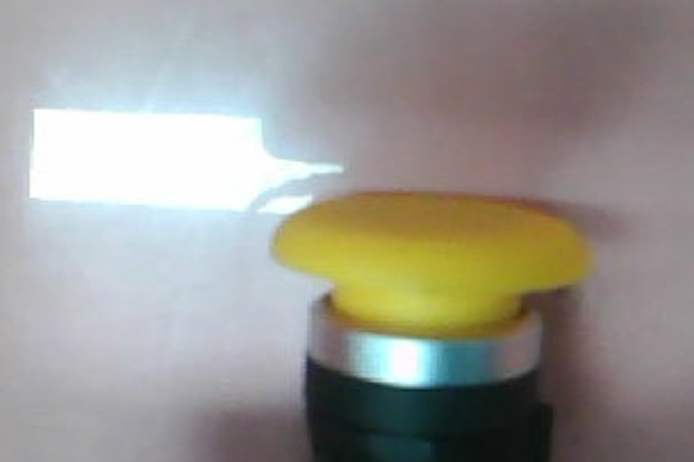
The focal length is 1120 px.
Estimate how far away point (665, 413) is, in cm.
16.1
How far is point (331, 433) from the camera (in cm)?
13.2
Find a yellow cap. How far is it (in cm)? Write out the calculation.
Location: (419, 265)
Endpoints: (280, 260), (587, 271)
Apparent size = √((587 − 280)² + (271 − 260)²) = 307 px
Actual size ≈ 3.6 cm
Depth = focal length × actual size / apparent size = 1120 × 3.6 / 307 = 13.1 cm
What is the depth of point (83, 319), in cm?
15.8
